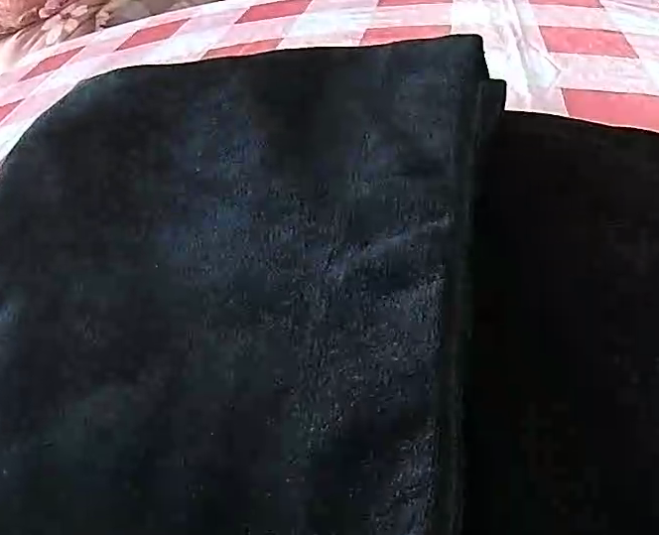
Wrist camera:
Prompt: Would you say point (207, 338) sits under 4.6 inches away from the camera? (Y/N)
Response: N.

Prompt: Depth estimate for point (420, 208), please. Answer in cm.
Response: ~16.3 centimeters.

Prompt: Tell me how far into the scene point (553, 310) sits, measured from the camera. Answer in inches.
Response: ~5.7 inches.

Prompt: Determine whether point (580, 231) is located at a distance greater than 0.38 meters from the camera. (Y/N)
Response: N.

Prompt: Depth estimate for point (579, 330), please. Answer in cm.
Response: ~13.9 centimeters.

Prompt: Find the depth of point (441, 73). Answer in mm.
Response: ~200 millimeters.

